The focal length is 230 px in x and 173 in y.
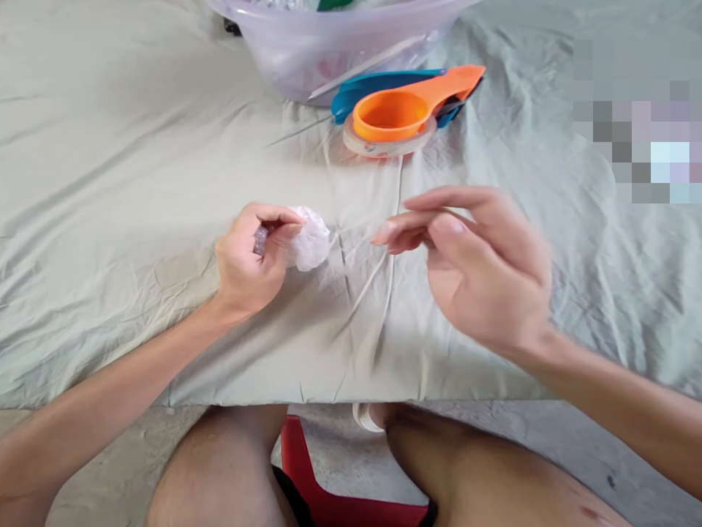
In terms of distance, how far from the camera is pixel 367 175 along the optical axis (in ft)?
1.024

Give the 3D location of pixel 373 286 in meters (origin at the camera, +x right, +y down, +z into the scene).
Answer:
(0.021, 0.033, 0.270)

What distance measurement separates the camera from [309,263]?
0.212 m

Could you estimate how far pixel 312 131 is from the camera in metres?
0.321

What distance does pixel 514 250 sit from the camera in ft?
0.525

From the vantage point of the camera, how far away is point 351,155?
0.317m

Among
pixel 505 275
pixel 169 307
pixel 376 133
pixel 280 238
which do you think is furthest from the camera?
pixel 376 133

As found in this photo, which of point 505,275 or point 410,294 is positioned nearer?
point 505,275

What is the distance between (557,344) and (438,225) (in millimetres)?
121

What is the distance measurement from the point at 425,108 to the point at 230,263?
304 mm

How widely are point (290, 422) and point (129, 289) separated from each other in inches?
25.94

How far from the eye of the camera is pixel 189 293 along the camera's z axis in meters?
0.223

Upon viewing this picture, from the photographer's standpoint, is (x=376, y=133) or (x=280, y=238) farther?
(x=376, y=133)

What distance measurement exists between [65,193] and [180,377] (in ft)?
1.173

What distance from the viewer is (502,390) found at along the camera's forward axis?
26.7 centimetres

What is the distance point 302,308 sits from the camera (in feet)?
0.803

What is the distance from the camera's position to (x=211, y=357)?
208 millimetres

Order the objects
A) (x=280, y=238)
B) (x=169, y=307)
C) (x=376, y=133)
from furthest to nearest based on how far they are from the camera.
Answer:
(x=376, y=133) > (x=169, y=307) > (x=280, y=238)

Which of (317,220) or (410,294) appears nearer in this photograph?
(317,220)

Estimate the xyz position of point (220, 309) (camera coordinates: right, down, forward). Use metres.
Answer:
(-0.112, 0.054, 0.178)

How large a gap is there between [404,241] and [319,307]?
12.6 cm

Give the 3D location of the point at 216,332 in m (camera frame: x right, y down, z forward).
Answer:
(-0.120, 0.083, 0.182)

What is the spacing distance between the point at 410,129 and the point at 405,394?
1.173 ft
